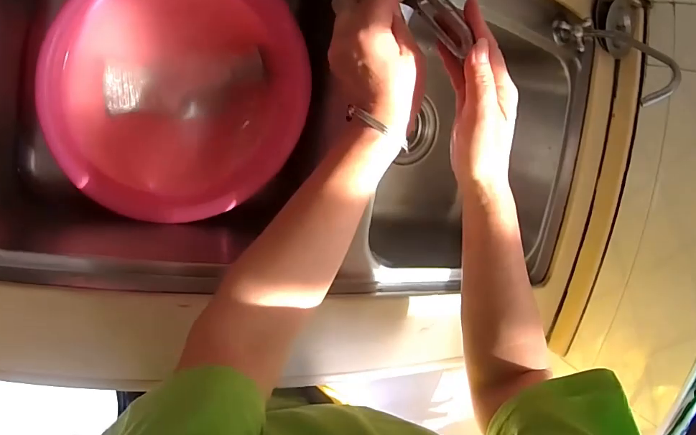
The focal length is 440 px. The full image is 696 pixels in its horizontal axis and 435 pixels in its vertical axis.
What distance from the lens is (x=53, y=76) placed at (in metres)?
0.36

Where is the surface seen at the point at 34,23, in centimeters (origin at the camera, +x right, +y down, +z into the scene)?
(-33.7, -21.9, 36.3)

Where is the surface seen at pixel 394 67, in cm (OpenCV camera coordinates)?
(3.6, -10.6, 30.3)

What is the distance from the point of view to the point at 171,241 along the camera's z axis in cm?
46.6

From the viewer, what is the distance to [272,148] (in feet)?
1.59

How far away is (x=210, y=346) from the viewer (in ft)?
0.91

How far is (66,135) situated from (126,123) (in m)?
0.07

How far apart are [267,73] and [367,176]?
228 millimetres

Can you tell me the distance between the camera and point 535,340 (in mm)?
356

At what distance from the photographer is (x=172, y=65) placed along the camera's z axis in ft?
1.41

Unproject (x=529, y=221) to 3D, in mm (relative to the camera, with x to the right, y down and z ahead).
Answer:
(269, 7, 615)

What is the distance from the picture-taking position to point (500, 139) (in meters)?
0.30

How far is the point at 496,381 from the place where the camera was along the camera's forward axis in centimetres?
35.7

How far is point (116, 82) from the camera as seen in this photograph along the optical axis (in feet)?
1.37
